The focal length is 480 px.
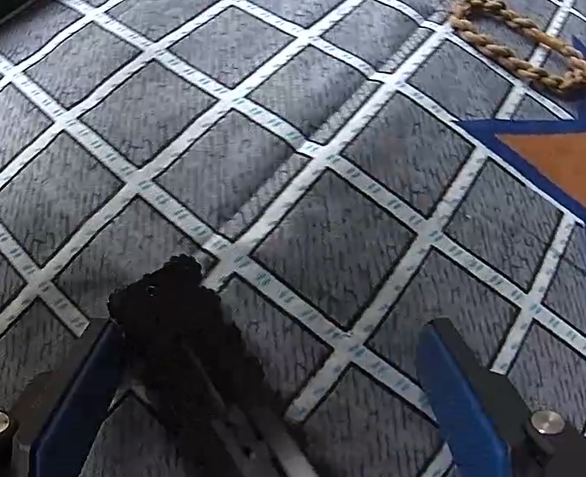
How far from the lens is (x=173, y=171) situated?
143mm

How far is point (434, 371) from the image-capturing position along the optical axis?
4.12 inches

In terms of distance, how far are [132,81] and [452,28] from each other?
0.438 feet

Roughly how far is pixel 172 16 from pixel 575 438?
0.191 m

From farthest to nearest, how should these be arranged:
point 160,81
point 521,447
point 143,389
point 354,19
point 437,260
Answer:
point 354,19 → point 160,81 → point 437,260 → point 143,389 → point 521,447

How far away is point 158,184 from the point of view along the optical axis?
140 millimetres

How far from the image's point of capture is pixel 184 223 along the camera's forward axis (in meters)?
0.136

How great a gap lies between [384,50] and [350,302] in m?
0.102

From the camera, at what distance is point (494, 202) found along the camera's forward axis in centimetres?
14.7

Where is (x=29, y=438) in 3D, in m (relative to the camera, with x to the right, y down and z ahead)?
(-0.045, 0.035, 0.068)

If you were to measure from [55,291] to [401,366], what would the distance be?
99mm

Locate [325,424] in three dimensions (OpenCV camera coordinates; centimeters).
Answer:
(0.9, 4.8, 11.6)

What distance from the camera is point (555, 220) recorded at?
0.146 m

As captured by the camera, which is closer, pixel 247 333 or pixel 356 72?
pixel 247 333

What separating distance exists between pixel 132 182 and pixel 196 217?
0.079ft

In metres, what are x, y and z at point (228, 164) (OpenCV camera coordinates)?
(-0.020, -0.023, 0.145)

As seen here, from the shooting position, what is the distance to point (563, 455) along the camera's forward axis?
0.066m

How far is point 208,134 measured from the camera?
149mm

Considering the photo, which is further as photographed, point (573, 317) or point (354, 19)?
point (354, 19)

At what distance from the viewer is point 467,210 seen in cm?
14.5

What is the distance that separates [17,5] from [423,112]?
0.609ft

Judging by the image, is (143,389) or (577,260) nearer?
(143,389)

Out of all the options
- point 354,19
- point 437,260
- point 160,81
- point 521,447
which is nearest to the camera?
point 521,447
